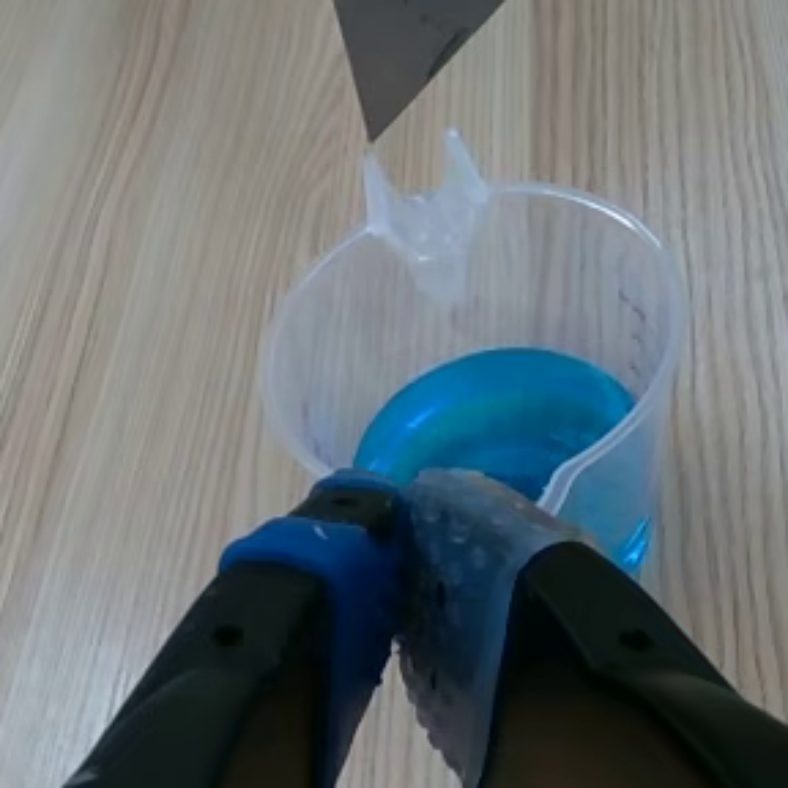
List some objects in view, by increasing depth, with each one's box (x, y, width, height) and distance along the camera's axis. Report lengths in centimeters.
1. clear plastic measuring cup: [263, 131, 424, 438]; 28.7 cm
2. blue liquid: [356, 347, 295, 225]; 28.8 cm

